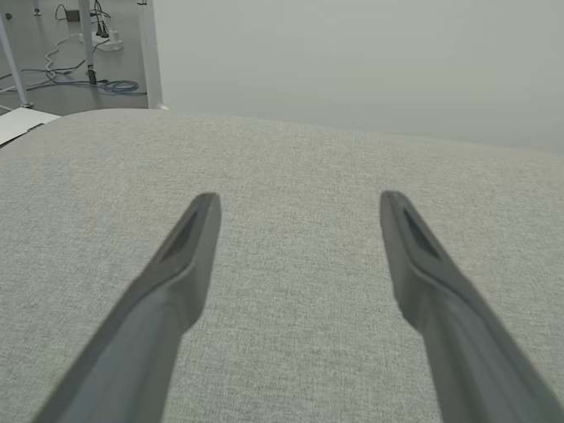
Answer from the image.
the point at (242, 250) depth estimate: 11.2in
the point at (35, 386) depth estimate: 8.2in
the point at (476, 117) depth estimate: 25.8in
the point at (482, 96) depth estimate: 24.9in
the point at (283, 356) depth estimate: 8.9in
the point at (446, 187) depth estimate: 14.1in
